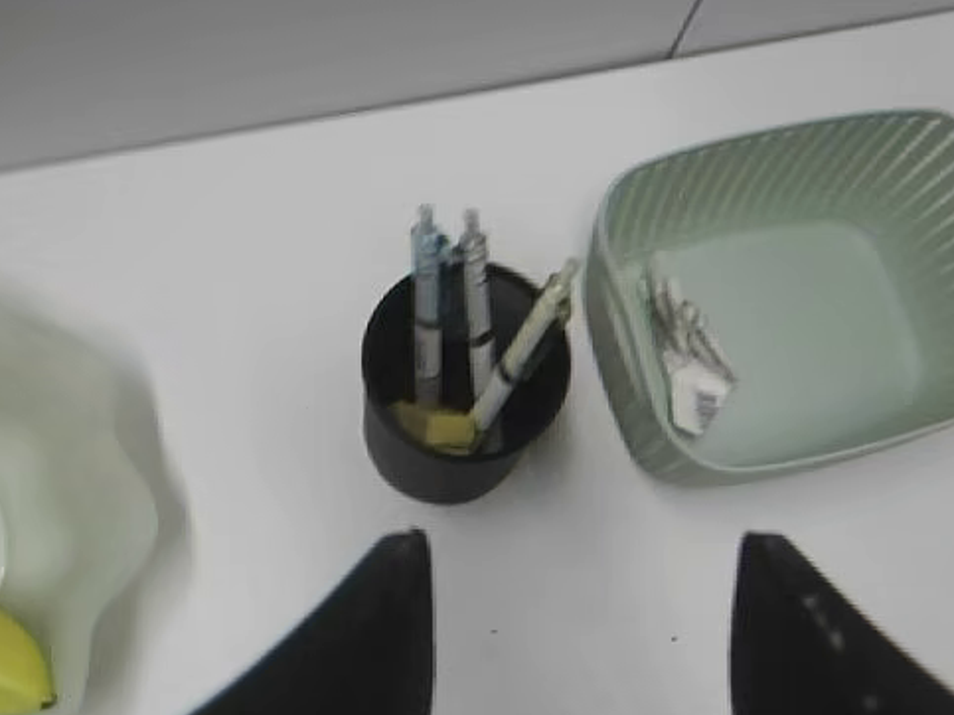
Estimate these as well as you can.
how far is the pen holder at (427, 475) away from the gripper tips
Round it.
About 11 inches.
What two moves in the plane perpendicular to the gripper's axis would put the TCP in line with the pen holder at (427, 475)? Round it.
Left: 2 inches and down: 5 inches.
